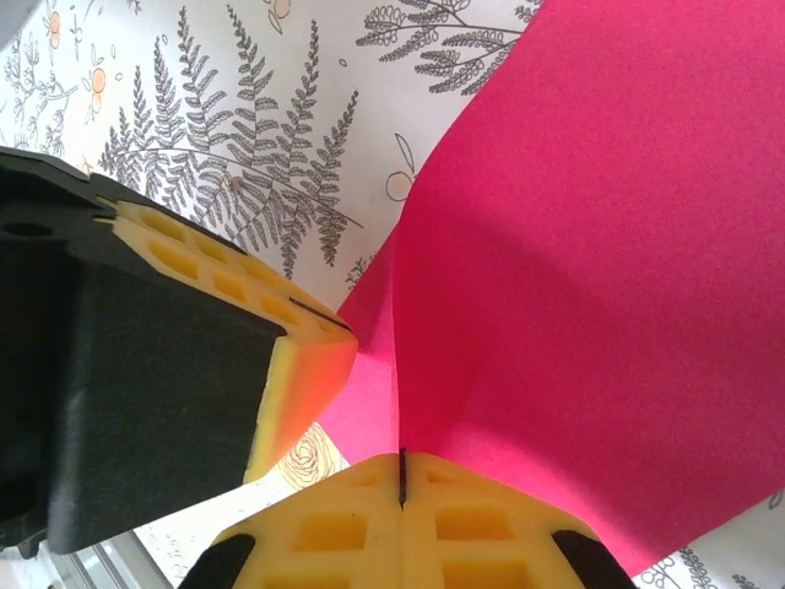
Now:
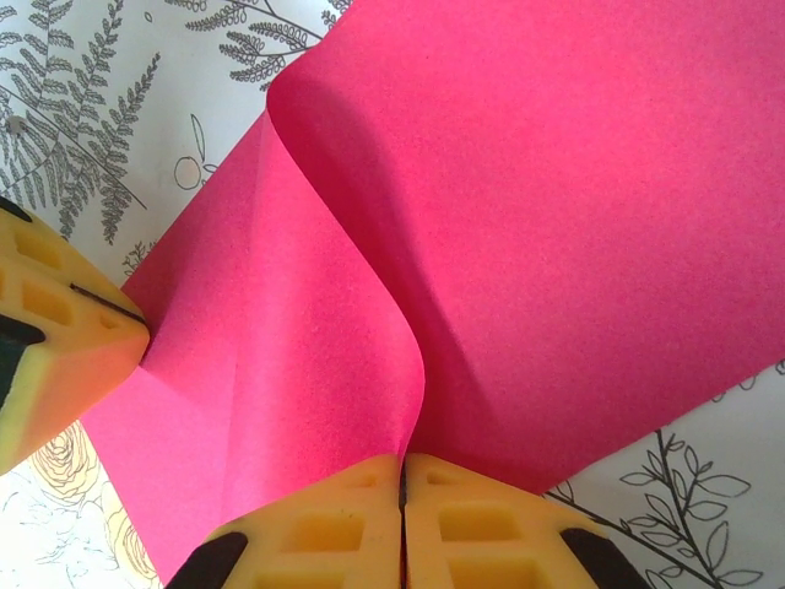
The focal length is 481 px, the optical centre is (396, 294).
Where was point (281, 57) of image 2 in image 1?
[479, 60]
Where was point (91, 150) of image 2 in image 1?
[303, 188]
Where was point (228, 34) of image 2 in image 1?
[422, 55]
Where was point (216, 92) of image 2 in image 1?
[416, 109]
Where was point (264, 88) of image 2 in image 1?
[465, 93]
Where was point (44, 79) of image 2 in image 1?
[255, 140]
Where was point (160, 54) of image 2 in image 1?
[358, 91]
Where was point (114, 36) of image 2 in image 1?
[313, 87]
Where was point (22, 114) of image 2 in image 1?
[239, 174]
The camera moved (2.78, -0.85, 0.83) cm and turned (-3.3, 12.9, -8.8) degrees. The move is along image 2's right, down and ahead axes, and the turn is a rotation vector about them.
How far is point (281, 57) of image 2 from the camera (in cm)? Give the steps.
Match in image 1: (479, 60)
Lens distortion: small
With the camera's turn undone = (479, 60) rotated by (3.3, -12.9, 8.8) degrees = (408, 38)
Parallax in x = 408 − 281 = 127 px
Pixels from centre = 408 − 396 = 12 px
Depth = (focal length × move right − pixels from centre × move ahead) / parallax = (481 × 2.78 − 12 × 0.83) / 127 = (1337.18 − 9.96) / 127 = 1327.22 / 127 = 10.5 cm
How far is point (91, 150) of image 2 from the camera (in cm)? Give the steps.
Match in image 1: (303, 188)
Lens distortion: small
With the camera's turn undone = (303, 188) rotated by (3.3, -12.9, 8.8) degrees = (203, 127)
Parallax in x = 203 − 91 = 112 px
Pixels from centre = 203 − 396 = -193 px
Depth = (focal length × move right − pixels from centre × move ahead) / parallax = (481 × 2.78 − (-193) × 0.83) / 112 = (1337.18 − (-160.19)) / 112 = 1497.37 / 112 = 13.4 cm
